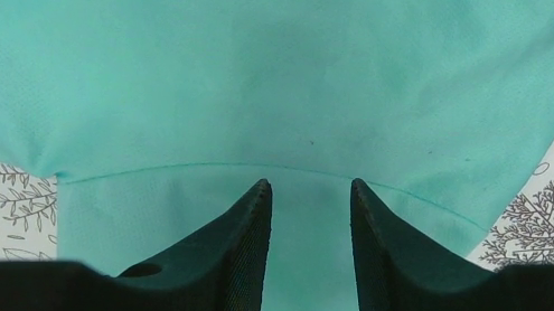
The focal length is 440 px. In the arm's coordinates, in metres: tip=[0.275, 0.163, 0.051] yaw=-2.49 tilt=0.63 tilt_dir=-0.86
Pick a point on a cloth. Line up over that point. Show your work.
Cloth: at (182, 31)
Spot straight below the gripper: (314, 155)
Gap right in the picture ≈ -0.052 m
Gap up in the picture ≈ 0.051 m
Picture right, in the arm's axes = (cos(yaw), sin(yaw)) = (cos(-2.49), sin(-2.49)) = (-0.795, -0.606)
Picture up, in the arm's axes = (-sin(yaw), cos(yaw)) = (0.606, -0.795)
Move = gap right × picture right + gap up × picture up = -0.052 × (-0.795, -0.606) + 0.051 × (0.606, -0.795) = (0.072, -0.009) m
Target = tip + move = (0.275, 0.163) + (0.072, -0.009) = (0.347, 0.154) m
Length of the move = √(0.072² + (-0.009)²) = 0.073 m
Lined up before moving (within 0.02 m)? 0.073 ≥ 0.02, so no
